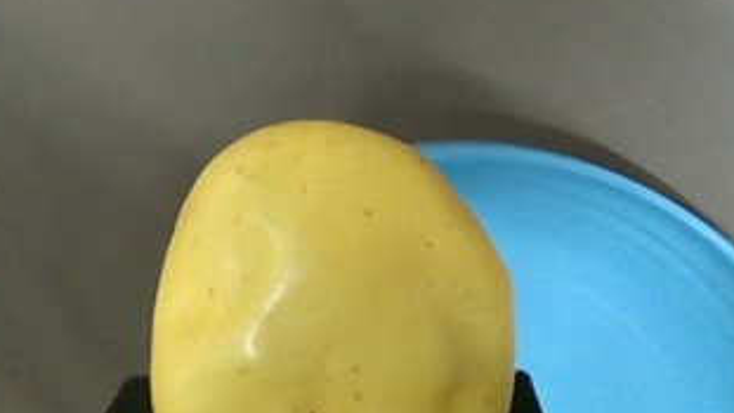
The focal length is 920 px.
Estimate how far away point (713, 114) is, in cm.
24.6
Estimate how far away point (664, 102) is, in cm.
25.0
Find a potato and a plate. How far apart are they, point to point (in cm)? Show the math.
Potato: pixel (331, 322), depth ≈ 12.1 cm
Plate: pixel (678, 374), depth ≈ 24.7 cm
Offset in the image plane ≈ 9.8 cm
Depth offset = 24.7 − 12.1 = 12.6 cm
Total distance = √(offset in the image plane² + depth offset²) = √(9.8² + 12.6²) = 16.0 cm
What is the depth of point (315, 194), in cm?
12.9
